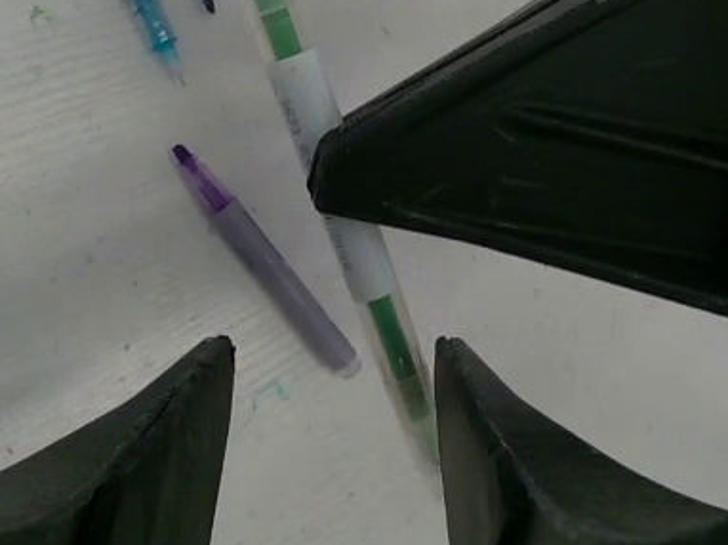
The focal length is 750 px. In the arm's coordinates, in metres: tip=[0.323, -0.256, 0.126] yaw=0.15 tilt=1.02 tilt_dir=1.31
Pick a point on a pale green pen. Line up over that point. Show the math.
Pale green pen: at (389, 326)
Where the gripper would land: (159, 313)
Offset right in the image: about 0.006 m
Offset up in the image: about 0.004 m
Image right, in the arm's axes = (cos(yaw), sin(yaw)) = (cos(0.15), sin(0.15)) = (0.989, 0.149)
Image up, in the arm's axes = (-sin(yaw), cos(yaw)) = (-0.149, 0.989)
Move = offset right * image right + offset up * image up = 0.006 * (0.989, 0.149) + 0.004 * (-0.149, 0.989) = (0.005, 0.005) m
Goal = tip + move = (0.323, -0.256) + (0.005, 0.005) = (0.328, -0.251) m
Length of the move = sqrt(0.005^2 + 0.005^2) = 0.007 m
Lined up before the move (within 0.02 m)? 0.007 < 0.02, so yes
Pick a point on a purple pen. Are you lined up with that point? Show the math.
Purple pen: at (237, 227)
Where the gripper would land: (159, 313)
Offset right in the image: about 0.025 m
Offset up in the image: about 0.029 m
Image right, in the arm's axes = (cos(yaw), sin(yaw)) = (cos(0.15), sin(0.15)) = (0.989, 0.149)
Image up, in the arm's axes = (-sin(yaw), cos(yaw)) = (-0.149, 0.989)
Move = offset right * image right + offset up * image up = 0.025 * (0.989, 0.149) + 0.029 * (-0.149, 0.989) = (0.020, 0.032) m
Goal = tip + move = (0.323, -0.256) + (0.020, 0.032) = (0.343, -0.224) m
Length of the move = sqrt(0.020^2 + 0.032^2) = 0.038 m
Lined up (within 0.02 m)? 0.038 >= 0.02, so no
